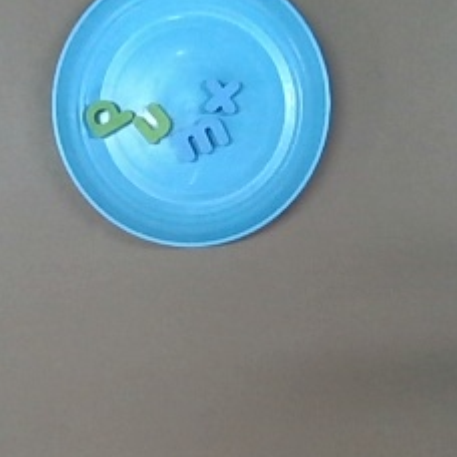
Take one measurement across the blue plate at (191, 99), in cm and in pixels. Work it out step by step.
Physical size ≈ 19.9 cm
Edge pixels: (53, 104), (329, 104)
Size in the image = 329 − 53 = 276 px
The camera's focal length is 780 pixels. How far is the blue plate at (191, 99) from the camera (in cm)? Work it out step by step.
Distance = focal length × physical size ÷ size in the image = 780 × 19.9 ÷ 276 = 56.2 cm
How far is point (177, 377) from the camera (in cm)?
61.7
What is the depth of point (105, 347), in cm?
61.6
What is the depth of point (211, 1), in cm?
55.5
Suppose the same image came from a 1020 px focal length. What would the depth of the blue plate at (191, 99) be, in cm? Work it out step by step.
Distance = focal length × physical size ÷ size in the image = 1020 × 19.9 ÷ 276 = 73.5 cm
